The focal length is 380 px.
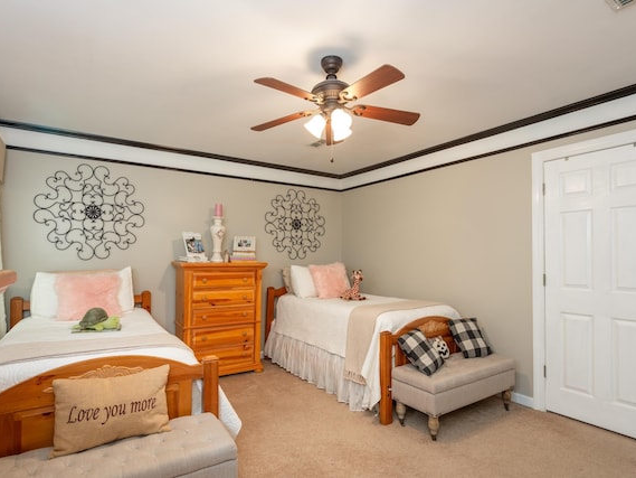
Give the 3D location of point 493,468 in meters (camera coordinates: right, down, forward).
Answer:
(1.03, 1.34, 2.23)

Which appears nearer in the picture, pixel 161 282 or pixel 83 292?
pixel 83 292

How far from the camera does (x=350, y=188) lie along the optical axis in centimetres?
520

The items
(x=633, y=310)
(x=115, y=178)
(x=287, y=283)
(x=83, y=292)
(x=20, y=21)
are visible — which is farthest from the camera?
(x=287, y=283)

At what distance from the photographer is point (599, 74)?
2372mm

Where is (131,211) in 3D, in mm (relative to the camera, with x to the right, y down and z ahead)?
(-1883, -282, 3849)

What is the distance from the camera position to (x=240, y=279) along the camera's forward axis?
13.0 ft

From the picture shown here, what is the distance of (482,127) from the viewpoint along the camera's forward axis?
10.8 ft

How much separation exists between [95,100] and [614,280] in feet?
12.9

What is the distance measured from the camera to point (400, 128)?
131 inches

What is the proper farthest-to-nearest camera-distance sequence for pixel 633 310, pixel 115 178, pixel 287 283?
pixel 287 283 → pixel 115 178 → pixel 633 310

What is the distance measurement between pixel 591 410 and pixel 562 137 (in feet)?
6.72

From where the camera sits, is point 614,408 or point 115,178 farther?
point 115,178

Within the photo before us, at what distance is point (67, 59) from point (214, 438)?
2.25 meters

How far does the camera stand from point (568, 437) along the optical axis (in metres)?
2.61

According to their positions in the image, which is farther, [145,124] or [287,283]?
[287,283]

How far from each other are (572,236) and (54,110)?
4125 millimetres

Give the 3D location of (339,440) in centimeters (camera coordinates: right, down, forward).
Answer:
(14, 135, 256)

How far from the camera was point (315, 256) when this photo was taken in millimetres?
5113

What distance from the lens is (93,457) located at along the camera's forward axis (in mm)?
1615

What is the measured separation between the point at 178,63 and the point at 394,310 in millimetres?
2357

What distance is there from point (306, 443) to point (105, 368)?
1348mm

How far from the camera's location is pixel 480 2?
172 centimetres
